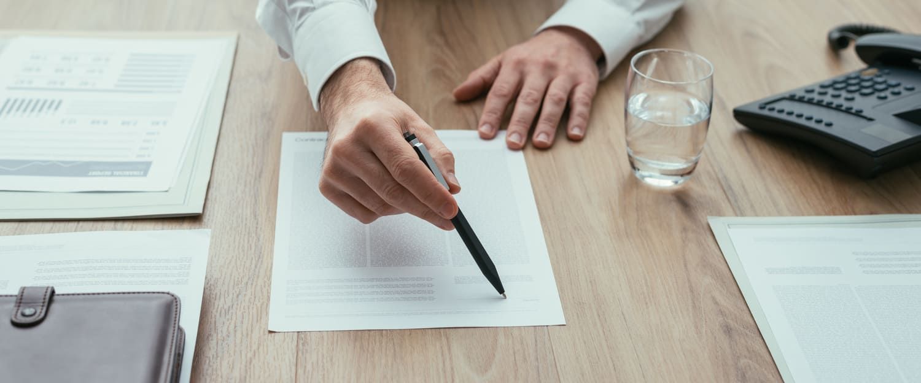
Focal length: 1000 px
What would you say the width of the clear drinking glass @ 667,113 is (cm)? My estimate is 7.0 cm.
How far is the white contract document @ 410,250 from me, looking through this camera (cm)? Approximately 75.3 cm.
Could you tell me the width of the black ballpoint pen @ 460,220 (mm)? Approximately 11 mm.
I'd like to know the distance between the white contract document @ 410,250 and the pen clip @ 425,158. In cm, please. roughly 7.3 cm
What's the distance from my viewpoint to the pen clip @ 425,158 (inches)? Maybe 28.8 in.
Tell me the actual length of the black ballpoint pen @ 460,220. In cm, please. About 13.6 cm.
